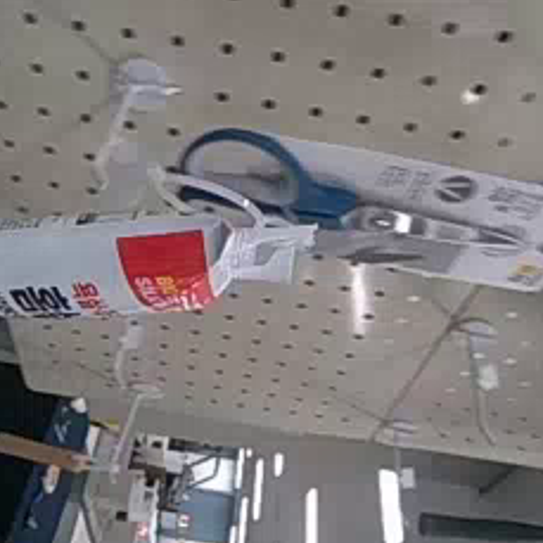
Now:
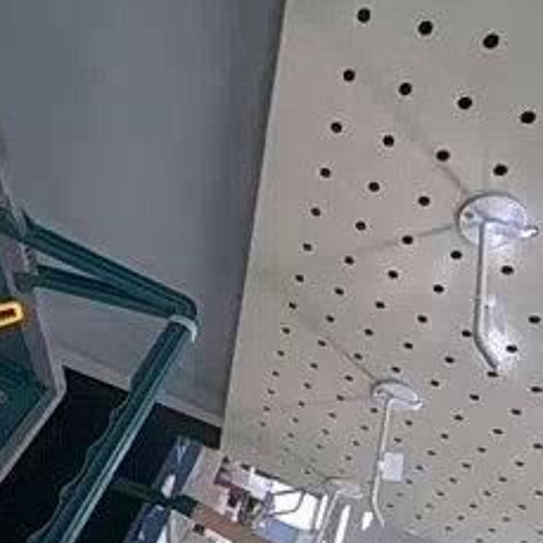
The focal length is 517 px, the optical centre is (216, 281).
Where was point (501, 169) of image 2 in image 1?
[129, 33]
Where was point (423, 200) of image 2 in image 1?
[83, 75]
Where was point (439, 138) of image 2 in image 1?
[69, 9]
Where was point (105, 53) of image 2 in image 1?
out of view
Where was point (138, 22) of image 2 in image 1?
out of view
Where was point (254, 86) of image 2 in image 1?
out of view
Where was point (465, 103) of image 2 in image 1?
out of view
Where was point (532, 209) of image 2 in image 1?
[166, 68]
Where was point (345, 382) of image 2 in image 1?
hidden
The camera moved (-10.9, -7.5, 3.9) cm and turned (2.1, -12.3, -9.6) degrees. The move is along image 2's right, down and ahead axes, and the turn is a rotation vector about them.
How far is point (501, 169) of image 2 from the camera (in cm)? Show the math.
Same point in image 1: (129, 33)
Lens distortion: small
Corrected for the turn = (129, 33) rotated by (-2.1, 12.3, 9.6) degrees = (281, 55)
Parallax in x = 281 - 501 = -220 px
Pixels from centre = 281 - 216 = 65 px
Depth = (focal length · move right - pixels from centre · move ahead) / parallax = (517 · (-10.9) - 65 · 3.9) / (-220) = (-5635.3 - 253.5) / (-220) = -5888.8 / (-220) = 26.8 cm
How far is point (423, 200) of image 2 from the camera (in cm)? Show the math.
Same point in image 1: (83, 75)
Lens distortion: small
Corrected for the turn = (83, 75) rotated by (-2.1, 12.3, 9.6) degrees = (230, 92)
Parallax in x = 230 - 423 = -193 px
Pixels from centre = 230 - 216 = 14 px
Depth = (focal length · move right - pixels from centre · move ahead) / parallax = (517 · (-10.9) - 14 · 3.9) / (-193) = (-5635.3 - 54.6) / (-193) = -5689.9 / (-193) = 29.5 cm
